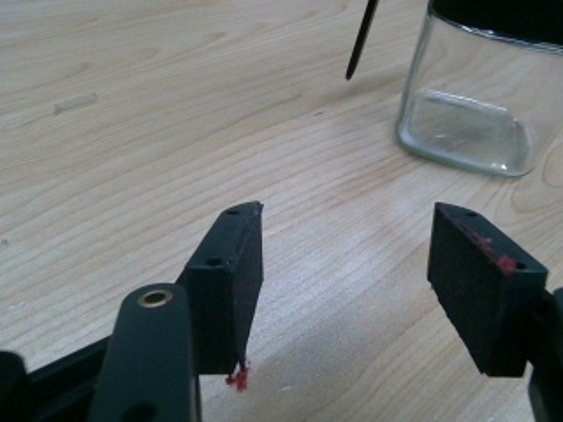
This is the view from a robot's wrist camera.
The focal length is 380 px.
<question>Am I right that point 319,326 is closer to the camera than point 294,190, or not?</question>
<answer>Yep.</answer>
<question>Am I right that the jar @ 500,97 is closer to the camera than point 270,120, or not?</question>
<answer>Yep.</answer>
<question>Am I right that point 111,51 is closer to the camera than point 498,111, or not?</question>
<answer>Nope.</answer>
